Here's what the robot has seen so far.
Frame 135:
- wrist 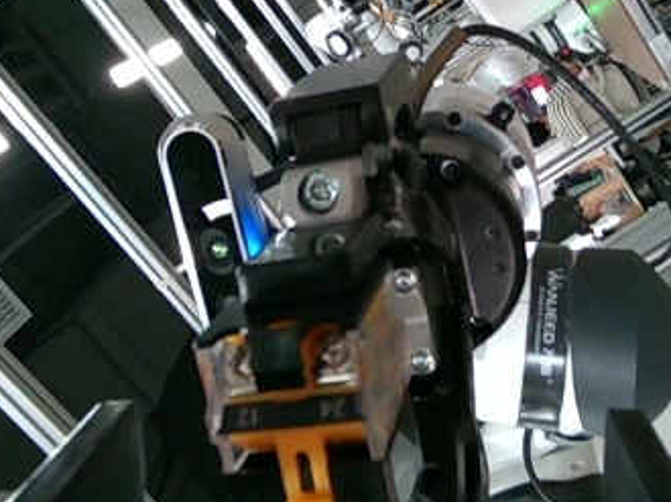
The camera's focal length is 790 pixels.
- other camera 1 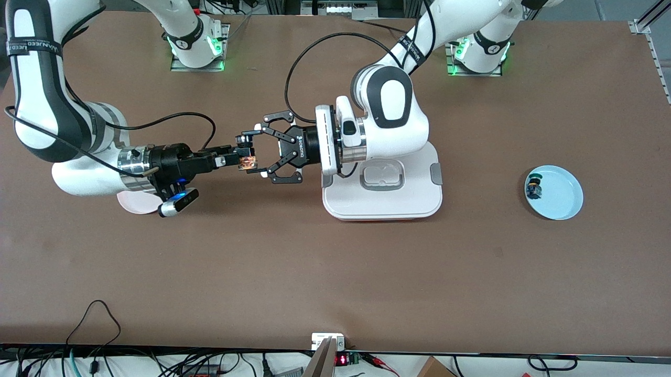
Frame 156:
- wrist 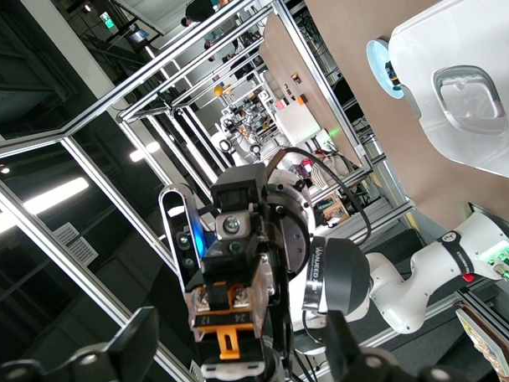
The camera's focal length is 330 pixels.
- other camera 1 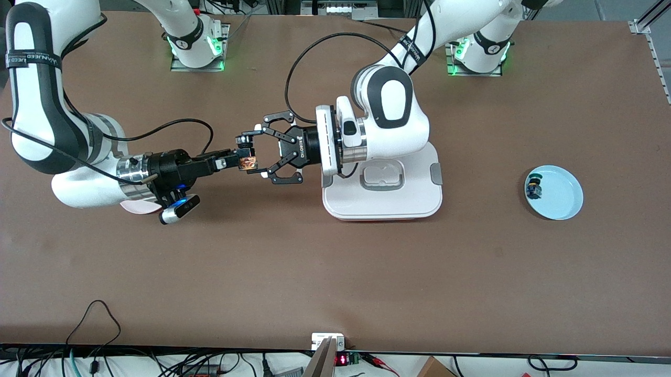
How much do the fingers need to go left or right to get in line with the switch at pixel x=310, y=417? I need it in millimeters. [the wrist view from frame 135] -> left 13
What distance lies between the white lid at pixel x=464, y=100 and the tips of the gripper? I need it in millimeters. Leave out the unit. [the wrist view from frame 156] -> 418
